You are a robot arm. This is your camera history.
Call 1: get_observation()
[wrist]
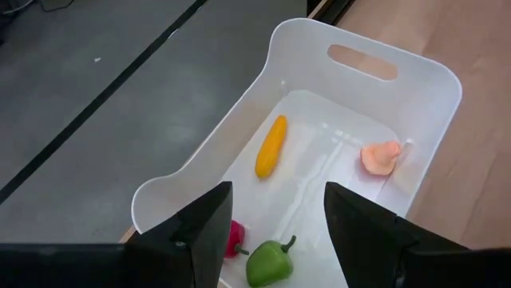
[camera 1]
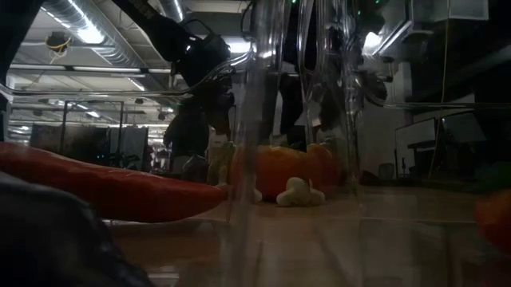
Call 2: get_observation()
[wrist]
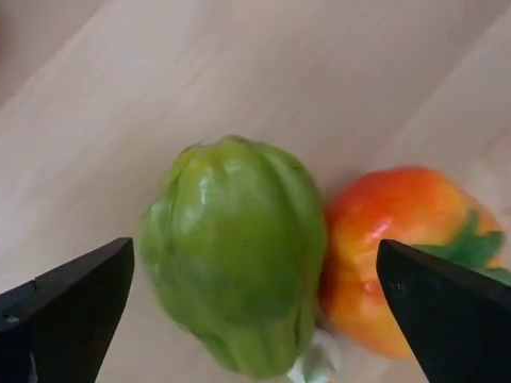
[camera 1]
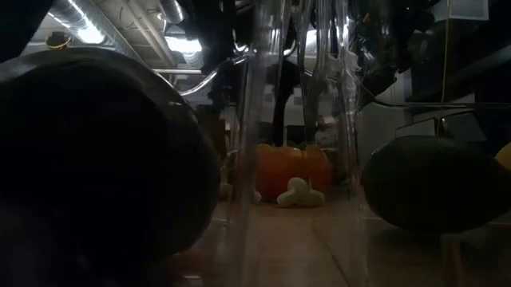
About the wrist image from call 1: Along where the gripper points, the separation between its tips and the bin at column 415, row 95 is 4 in.
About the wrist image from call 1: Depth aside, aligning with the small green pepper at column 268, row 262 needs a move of 0 in left and 3 in down.
